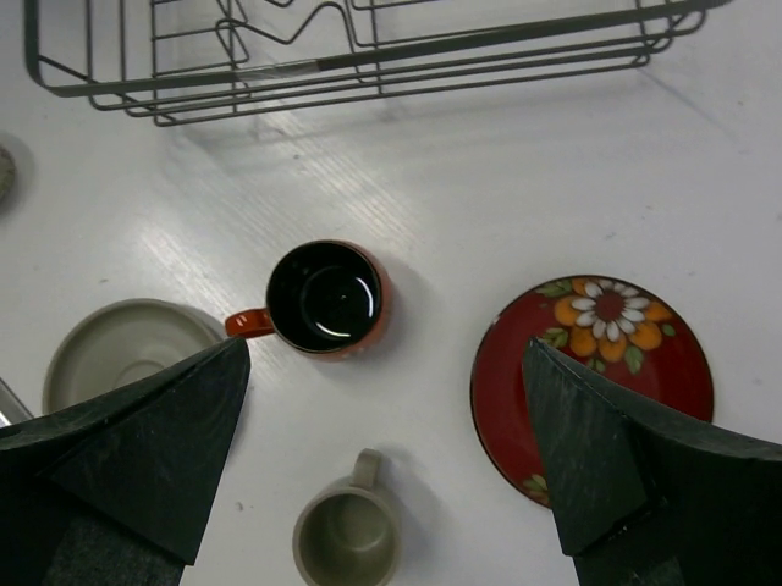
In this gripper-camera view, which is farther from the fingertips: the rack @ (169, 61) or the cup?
The rack
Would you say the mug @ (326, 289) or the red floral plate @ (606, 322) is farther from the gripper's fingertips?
The red floral plate
